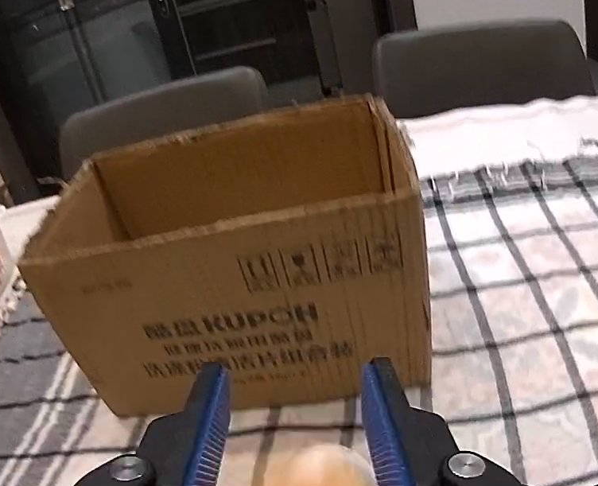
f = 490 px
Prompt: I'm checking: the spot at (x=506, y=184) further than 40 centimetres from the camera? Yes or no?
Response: yes

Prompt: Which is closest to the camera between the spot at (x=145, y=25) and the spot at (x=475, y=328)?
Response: the spot at (x=475, y=328)

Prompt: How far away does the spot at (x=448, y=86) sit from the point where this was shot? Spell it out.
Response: seventy-one centimetres

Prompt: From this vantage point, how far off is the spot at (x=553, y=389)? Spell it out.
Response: twenty-eight centimetres

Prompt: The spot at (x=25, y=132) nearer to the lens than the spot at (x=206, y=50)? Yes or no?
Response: yes

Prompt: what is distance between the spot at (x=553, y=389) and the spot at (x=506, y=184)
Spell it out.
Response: twenty-seven centimetres

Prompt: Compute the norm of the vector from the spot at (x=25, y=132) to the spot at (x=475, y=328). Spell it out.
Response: one hundred eighty-five centimetres

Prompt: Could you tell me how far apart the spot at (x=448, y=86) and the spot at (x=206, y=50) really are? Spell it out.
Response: two hundred ninety-four centimetres

